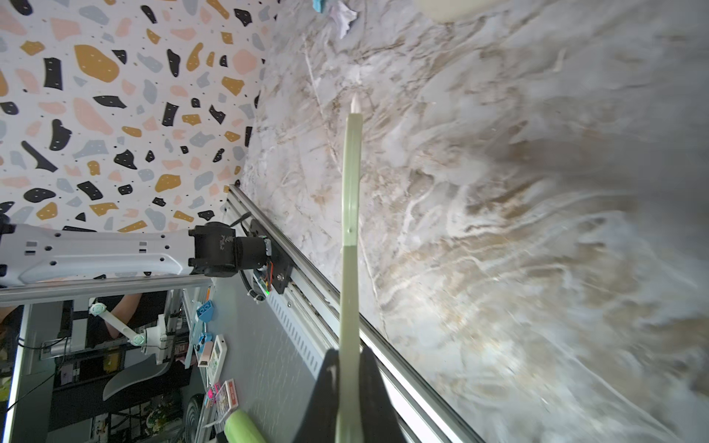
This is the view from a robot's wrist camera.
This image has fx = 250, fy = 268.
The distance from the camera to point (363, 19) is 38 centimetres.
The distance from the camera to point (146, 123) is 59 centimetres.
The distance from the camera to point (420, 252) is 28 centimetres.
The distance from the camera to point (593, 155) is 19 centimetres.
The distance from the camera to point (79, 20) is 47 centimetres.
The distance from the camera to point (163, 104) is 59 centimetres.
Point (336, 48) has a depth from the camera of 42 centimetres.
